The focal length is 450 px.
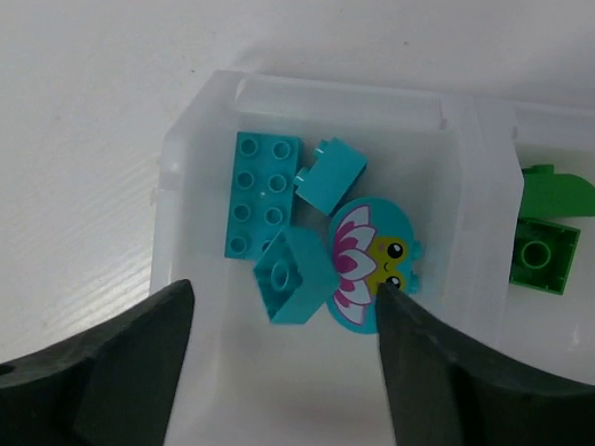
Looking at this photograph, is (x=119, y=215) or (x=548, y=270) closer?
(x=548, y=270)

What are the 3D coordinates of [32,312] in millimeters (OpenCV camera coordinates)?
(-156, 53, 262)

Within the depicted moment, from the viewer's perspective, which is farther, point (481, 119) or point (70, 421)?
point (481, 119)

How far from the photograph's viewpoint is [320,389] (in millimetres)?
243

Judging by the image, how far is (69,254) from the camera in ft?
0.840

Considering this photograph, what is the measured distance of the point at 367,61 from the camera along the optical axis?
0.754 feet

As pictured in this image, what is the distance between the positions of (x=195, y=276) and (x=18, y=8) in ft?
0.614

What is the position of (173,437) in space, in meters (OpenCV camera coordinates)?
(-0.052, 0.090, 0.183)

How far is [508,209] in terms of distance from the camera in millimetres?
155

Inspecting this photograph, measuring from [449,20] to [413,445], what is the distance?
201 millimetres

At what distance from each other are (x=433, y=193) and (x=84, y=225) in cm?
19.0

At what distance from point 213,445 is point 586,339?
193 millimetres

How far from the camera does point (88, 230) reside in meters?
0.254

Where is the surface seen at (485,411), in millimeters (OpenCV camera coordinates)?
(26, 26, 61)

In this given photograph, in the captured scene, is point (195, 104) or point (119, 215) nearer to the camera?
point (195, 104)

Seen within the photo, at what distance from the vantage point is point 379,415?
241mm

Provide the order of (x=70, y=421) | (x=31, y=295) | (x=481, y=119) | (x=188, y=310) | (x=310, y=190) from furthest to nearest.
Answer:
(x=31, y=295) > (x=310, y=190) > (x=481, y=119) > (x=188, y=310) > (x=70, y=421)

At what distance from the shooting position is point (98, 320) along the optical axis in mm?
257

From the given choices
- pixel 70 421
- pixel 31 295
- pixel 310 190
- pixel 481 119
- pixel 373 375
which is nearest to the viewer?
pixel 70 421

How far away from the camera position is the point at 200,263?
195 millimetres

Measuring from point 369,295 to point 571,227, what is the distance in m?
0.112

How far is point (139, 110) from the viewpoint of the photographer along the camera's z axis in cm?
24.5

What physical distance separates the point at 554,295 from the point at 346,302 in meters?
0.112
